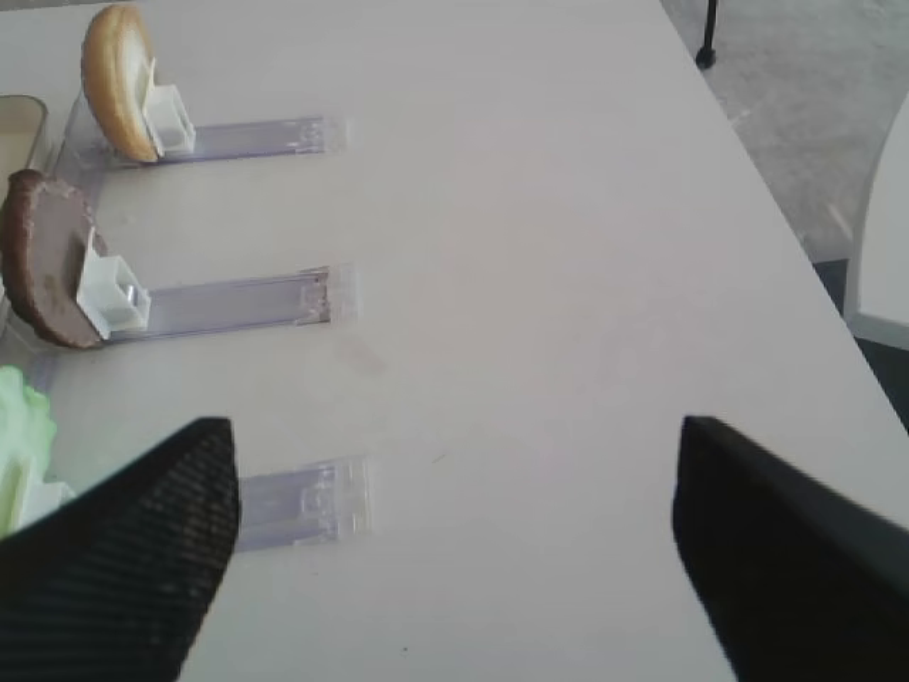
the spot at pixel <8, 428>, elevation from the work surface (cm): 6.2
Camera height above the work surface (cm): 32.2
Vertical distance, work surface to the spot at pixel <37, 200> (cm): 8.8
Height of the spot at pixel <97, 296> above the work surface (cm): 3.4
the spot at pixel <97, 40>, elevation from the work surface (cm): 8.7
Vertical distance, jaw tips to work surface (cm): 20.9
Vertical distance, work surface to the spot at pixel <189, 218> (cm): 0.0
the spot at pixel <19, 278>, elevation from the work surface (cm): 7.9
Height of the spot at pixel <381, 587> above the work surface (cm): 0.0
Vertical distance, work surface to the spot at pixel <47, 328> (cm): 5.2
